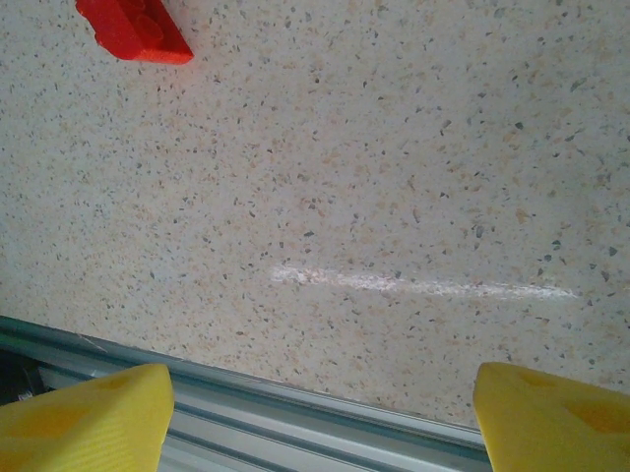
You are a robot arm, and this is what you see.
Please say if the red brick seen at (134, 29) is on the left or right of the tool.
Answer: Left.
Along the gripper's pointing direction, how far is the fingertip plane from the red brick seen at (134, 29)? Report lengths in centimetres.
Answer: Around 12.1 cm.
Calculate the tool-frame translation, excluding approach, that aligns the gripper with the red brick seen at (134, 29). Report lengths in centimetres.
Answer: Left by 8.1 cm; up by 8.1 cm.
